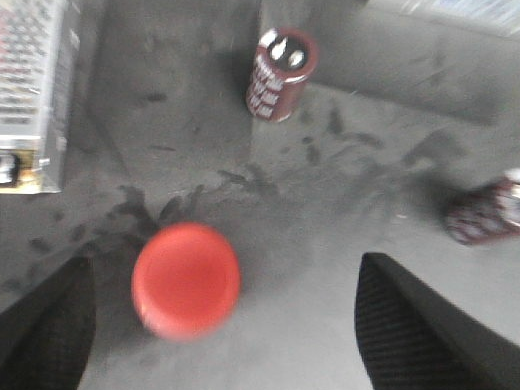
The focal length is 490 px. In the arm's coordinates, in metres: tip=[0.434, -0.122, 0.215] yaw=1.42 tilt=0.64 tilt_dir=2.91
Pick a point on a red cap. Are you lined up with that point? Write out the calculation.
Red cap: at (187, 280)
Spot straight below the gripper: (213, 289)
Offset right in the picture ≈ -0.009 m
Offset up in the picture ≈ 0.003 m
Picture right, in the arm's axes = (cos(yaw), sin(yaw)) = (cos(1.42), sin(1.42)) = (0.150, 0.989)
Picture up, in the arm's axes = (-sin(yaw), cos(yaw)) = (-0.989, 0.150)
Move = offset right × picture right + offset up × picture up = -0.009 × (0.150, 0.989) + 0.003 × (-0.989, 0.150) = (-0.004, -0.008) m
New position = tip + move = (0.434, -0.122) + (-0.004, -0.008) = (0.430, -0.130) m
Length of the move = √((-0.004)² + (-0.008)²) = 0.009 m
Lined up (within 0.02 m)? 0.009 < 0.02, so yes
